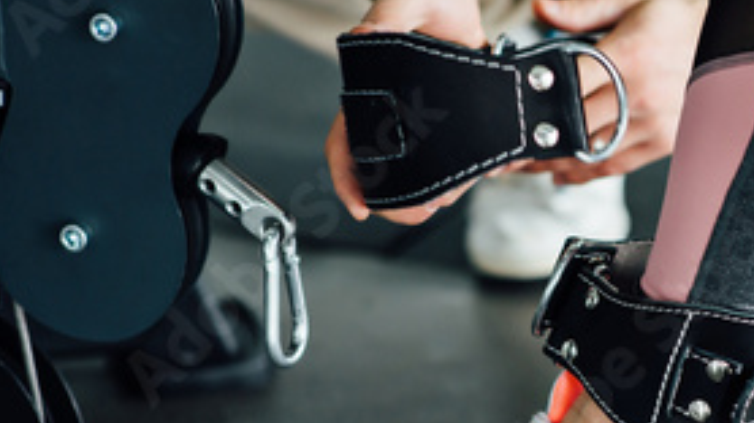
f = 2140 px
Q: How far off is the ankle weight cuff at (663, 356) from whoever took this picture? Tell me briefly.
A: Roughly 1.22 meters from the viewpoint.
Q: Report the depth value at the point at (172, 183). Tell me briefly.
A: Roughly 1.27 meters from the viewpoint.
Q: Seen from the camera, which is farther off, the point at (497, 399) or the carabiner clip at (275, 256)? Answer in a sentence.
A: It would be the point at (497, 399).
